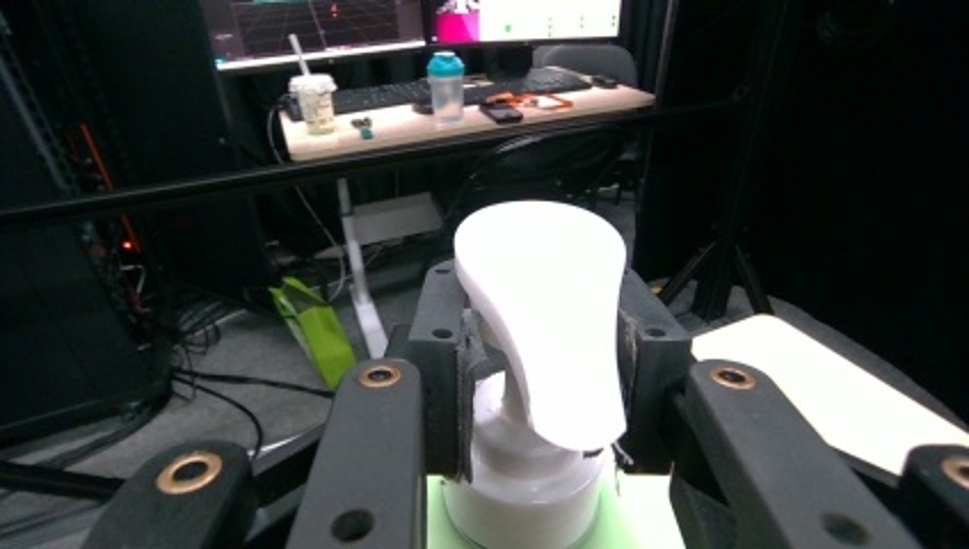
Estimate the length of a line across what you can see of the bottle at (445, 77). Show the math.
Actual size ≈ 16.8 cm
Edges: (445, 51), (445, 124)
Size in pixels = 124 − 51 = 73 px
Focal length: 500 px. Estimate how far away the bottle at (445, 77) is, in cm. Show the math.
Distance = focal length × actual size / size in pixels = 500 × 16.8 / 73 = 115.1 cm
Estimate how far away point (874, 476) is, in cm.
6.5
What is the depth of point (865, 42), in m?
1.102
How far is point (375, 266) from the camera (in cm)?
206.5
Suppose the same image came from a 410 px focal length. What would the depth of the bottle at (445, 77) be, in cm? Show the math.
Distance = focal length × actual size / size in pixels = 410 × 16.8 / 73 = 94.4 cm
